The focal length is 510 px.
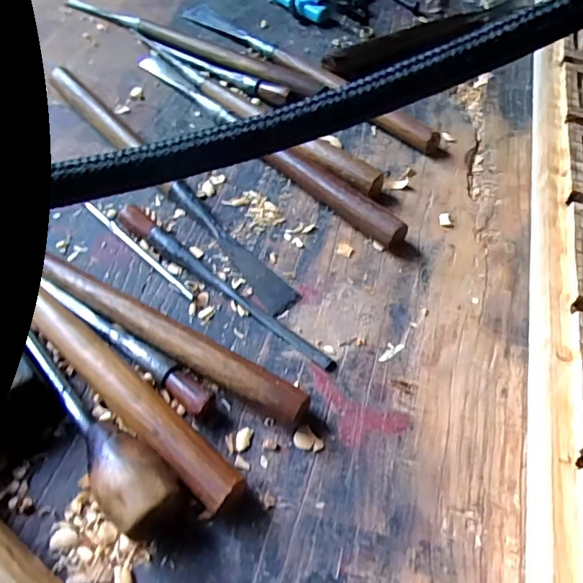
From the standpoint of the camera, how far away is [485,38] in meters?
0.465

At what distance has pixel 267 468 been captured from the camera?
0.230 meters

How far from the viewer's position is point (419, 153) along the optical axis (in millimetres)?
363

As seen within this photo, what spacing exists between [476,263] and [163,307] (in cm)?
18.5

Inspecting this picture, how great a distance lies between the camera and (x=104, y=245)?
0.299 m

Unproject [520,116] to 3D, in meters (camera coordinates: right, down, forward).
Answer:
(0.179, -0.137, 0.400)

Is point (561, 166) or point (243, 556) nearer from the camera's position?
point (243, 556)

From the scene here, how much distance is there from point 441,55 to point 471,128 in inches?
3.97

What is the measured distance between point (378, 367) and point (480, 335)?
0.061m

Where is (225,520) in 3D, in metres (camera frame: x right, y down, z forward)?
(-0.028, 0.096, 0.216)

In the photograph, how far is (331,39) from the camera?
45.1 cm

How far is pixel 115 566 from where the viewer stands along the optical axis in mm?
203

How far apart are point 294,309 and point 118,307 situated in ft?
0.298

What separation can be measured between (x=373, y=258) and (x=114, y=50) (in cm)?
27.9

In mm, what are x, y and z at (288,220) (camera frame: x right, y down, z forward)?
(-2, -44, 320)

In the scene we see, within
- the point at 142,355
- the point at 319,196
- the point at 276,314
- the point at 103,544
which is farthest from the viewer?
the point at 319,196

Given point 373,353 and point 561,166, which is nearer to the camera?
point 373,353

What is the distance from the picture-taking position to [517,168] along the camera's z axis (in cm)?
36.2

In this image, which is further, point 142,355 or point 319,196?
point 319,196

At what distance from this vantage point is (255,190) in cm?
33.4

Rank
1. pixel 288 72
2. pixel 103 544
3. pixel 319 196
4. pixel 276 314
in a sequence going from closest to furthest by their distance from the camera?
pixel 103 544 < pixel 276 314 < pixel 319 196 < pixel 288 72

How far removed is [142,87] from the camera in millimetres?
390

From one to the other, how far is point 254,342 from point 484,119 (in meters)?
0.266
